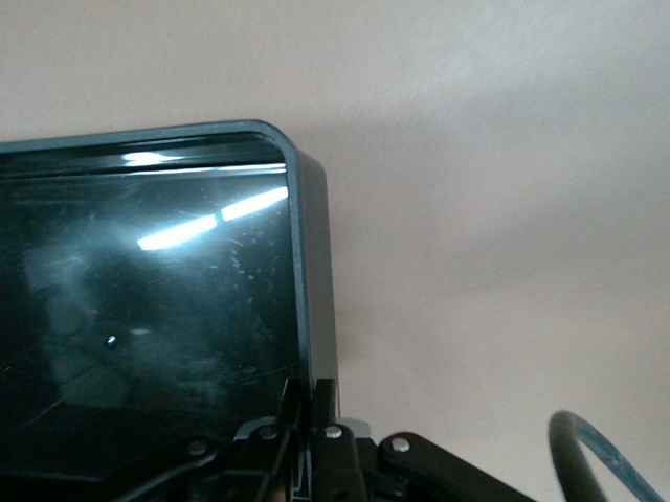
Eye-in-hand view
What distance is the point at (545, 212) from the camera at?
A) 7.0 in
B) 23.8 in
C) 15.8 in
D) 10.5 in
D

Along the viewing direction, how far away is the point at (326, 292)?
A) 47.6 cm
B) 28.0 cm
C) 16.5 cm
C

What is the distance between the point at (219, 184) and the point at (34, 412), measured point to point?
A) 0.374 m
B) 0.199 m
B

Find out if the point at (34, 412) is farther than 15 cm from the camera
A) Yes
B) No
A

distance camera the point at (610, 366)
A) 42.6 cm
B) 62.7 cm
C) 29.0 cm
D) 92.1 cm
C

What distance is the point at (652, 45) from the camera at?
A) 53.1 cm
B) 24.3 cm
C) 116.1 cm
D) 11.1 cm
B

